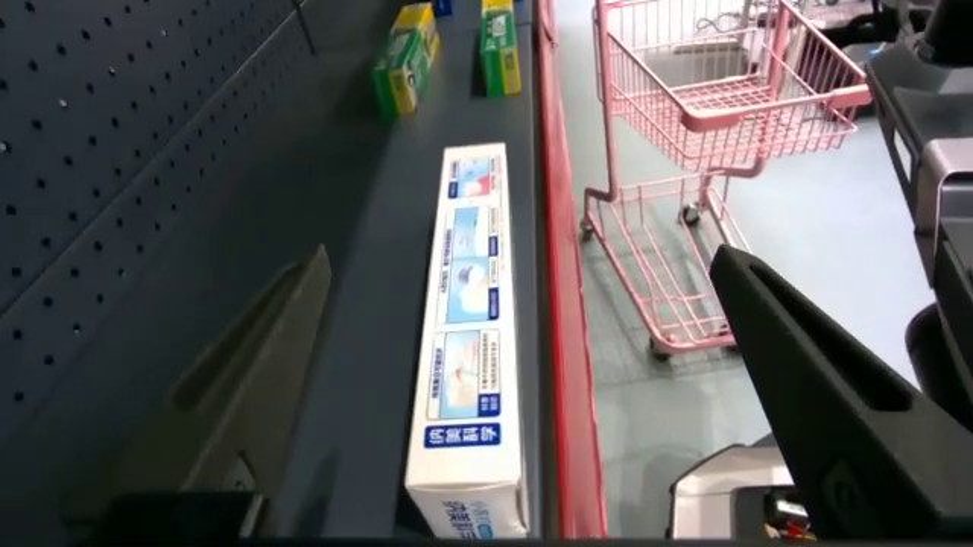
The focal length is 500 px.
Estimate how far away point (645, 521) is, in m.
1.032
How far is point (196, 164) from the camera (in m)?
0.434
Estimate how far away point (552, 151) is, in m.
0.427
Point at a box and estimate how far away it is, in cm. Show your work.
Location: (497, 28)
Edges: (479, 49), (515, 46)
Apparent size = √((515 - 479)² + (49 - 46)²) = 36 px
Real size ≈ 3.7 cm
Depth = focal length · real size / apparent size = 500 · 3.7 / 36 = 51.4 cm
